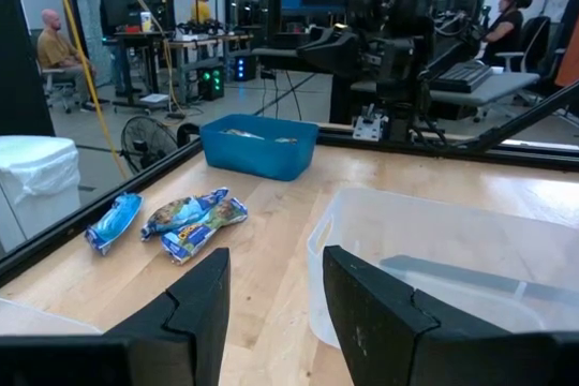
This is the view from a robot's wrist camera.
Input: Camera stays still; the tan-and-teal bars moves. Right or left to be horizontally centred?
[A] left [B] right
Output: [B]
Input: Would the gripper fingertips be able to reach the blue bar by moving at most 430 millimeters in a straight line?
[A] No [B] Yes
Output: [B]
